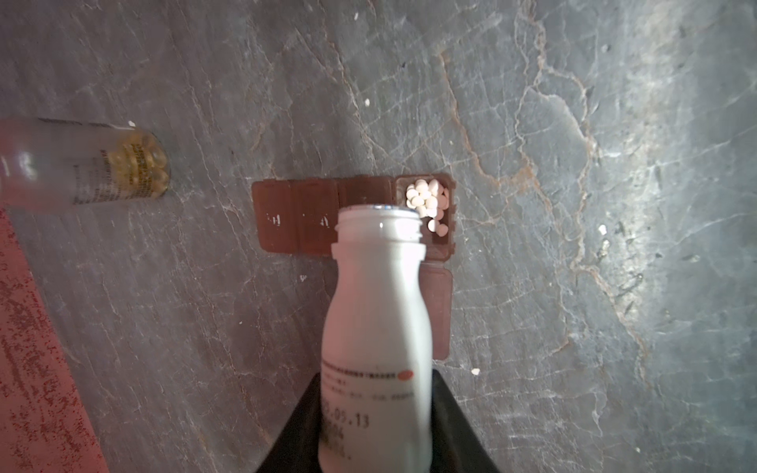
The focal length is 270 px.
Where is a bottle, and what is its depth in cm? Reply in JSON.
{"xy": [377, 330], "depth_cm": 7.0}
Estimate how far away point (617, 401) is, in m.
0.133
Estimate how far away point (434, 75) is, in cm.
12.9
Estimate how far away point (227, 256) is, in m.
0.208
